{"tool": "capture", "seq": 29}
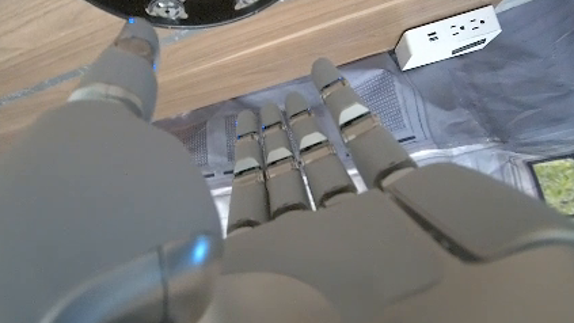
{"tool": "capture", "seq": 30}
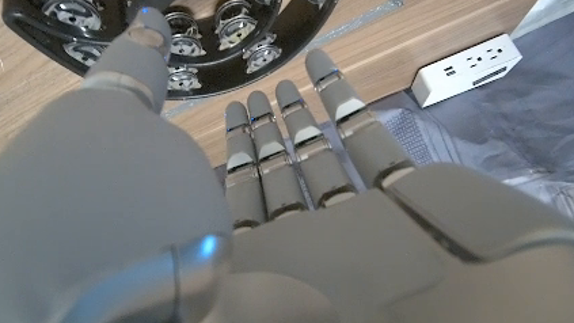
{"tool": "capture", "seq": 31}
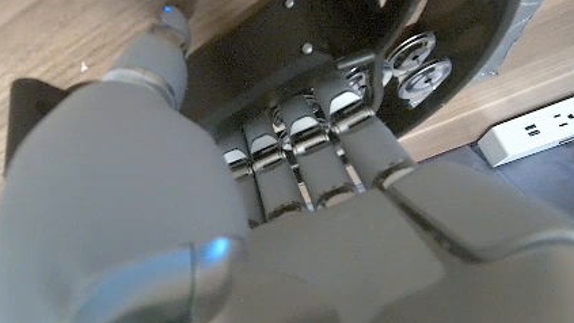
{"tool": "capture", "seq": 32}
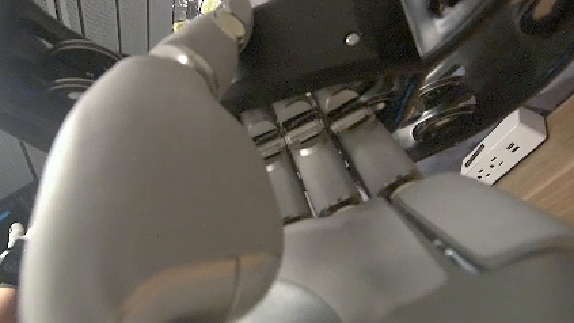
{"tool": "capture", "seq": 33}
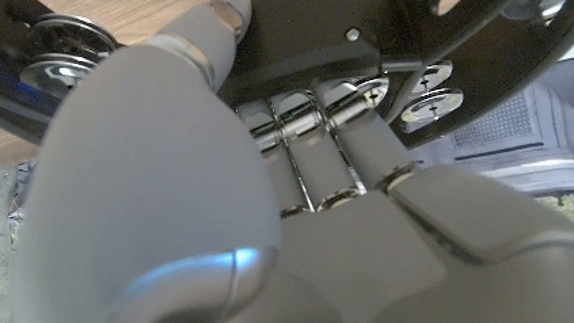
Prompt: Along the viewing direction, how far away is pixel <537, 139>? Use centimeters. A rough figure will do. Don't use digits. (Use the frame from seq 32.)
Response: fifty-five centimetres

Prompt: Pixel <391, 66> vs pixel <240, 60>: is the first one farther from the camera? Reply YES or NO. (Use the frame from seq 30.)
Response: YES

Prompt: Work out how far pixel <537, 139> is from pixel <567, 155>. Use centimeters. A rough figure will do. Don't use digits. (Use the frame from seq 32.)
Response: eight centimetres

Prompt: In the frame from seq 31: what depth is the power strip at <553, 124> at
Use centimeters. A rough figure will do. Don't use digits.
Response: forty-seven centimetres

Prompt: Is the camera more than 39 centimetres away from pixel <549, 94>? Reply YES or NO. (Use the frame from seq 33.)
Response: YES

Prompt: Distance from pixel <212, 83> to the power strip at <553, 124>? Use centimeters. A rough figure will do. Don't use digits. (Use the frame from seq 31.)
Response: fifty-two centimetres

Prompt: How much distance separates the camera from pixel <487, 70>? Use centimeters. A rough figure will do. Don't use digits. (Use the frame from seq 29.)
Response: fifty-nine centimetres

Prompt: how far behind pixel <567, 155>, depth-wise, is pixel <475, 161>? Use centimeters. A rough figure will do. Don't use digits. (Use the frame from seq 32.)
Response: sixteen centimetres

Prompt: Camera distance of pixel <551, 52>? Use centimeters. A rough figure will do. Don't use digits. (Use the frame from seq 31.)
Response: thirty-one centimetres

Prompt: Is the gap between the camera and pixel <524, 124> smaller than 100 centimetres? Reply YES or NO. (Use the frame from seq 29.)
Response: YES

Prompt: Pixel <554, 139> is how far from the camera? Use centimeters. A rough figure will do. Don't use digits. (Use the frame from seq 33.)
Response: fifty-four centimetres

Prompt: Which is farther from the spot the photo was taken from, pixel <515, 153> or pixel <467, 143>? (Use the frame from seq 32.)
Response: pixel <467, 143>

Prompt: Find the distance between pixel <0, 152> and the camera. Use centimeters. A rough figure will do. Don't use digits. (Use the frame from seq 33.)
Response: sixty-eight centimetres

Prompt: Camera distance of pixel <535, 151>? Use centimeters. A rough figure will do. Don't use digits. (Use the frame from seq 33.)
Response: fifty-five centimetres

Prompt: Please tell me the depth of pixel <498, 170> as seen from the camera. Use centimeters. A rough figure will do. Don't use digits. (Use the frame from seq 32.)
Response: sixty centimetres

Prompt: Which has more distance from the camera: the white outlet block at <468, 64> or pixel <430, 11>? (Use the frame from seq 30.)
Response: the white outlet block at <468, 64>

